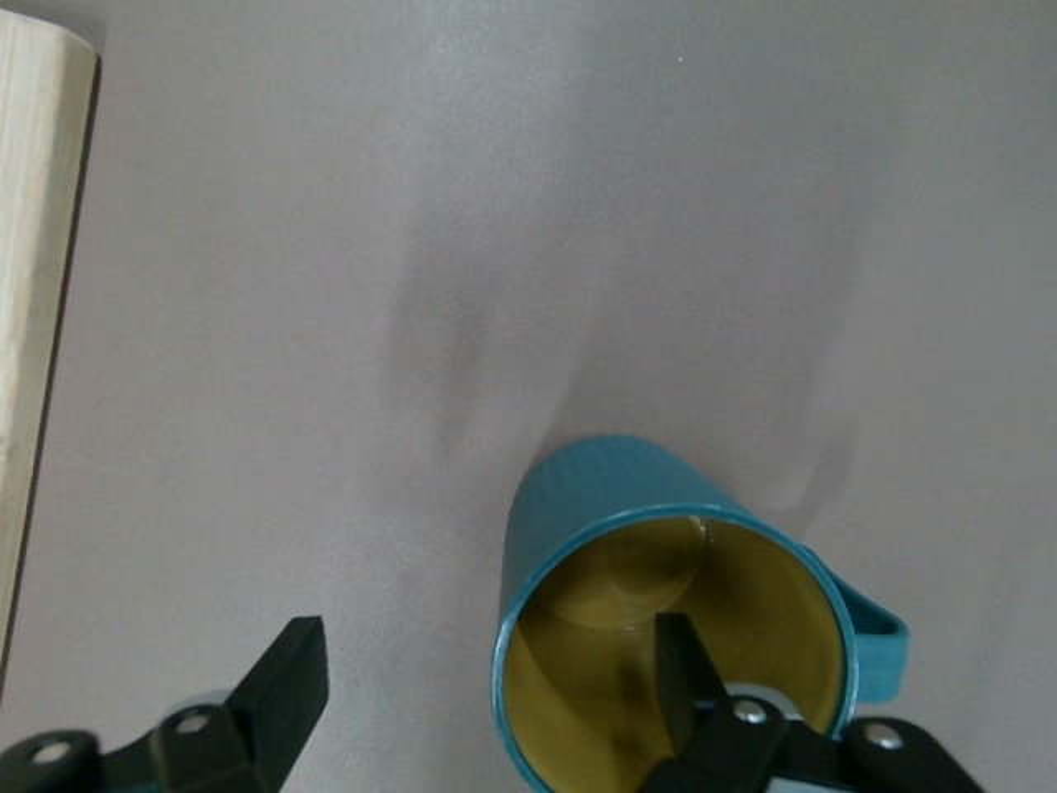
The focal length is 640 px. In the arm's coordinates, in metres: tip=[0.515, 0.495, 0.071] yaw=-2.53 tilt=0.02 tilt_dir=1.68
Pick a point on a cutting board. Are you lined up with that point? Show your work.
Cutting board: pixel (45, 65)
Going straight down, the gripper lands at: (490, 631)
Offset right in the picture: about -0.135 m
Offset up in the picture: about 0.157 m
Picture right, in the arm's axes = (cos(yaw), sin(yaw)) = (cos(-2.53), sin(-2.53)) = (-0.819, -0.574)
Picture up, in the arm's axes = (-sin(yaw), cos(yaw)) = (0.574, -0.819)
Move = offset right * picture right + offset up * picture up = -0.135 * (-0.819, -0.574) + 0.157 * (0.574, -0.819) = (0.201, -0.051) m
Goal = tip + move = (0.515, 0.495) + (0.201, -0.051) = (0.716, 0.444) m
Length of the move = sqrt(0.201^2 + (-0.051)^2) = 0.207 m
Lined up (within 0.02 m)? 0.207 >= 0.02, so no
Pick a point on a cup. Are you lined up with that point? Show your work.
Cup: pixel (564, 643)
Going straight down, the gripper lands at: (490, 631)
Offset right in the picture: about 0.021 m
Offset up in the picture: about -0.032 m
Picture right, in the arm's axes = (cos(yaw), sin(yaw)) = (cos(-2.53), sin(-2.53)) = (-0.819, -0.574)
Picture up, in the arm's axes = (-sin(yaw), cos(yaw)) = (0.574, -0.819)
Move = offset right * picture right + offset up * picture up = 0.021 * (-0.819, -0.574) + (-0.032) * (0.574, -0.819) = (-0.036, 0.014) m
Goal = tip + move = (0.515, 0.495) + (-0.036, 0.014) = (0.479, 0.509) m
Length of the move = sqrt((-0.036)^2 + 0.014^2) = 0.039 m
Lined up (within 0.02 m)? 0.039 >= 0.02, so no
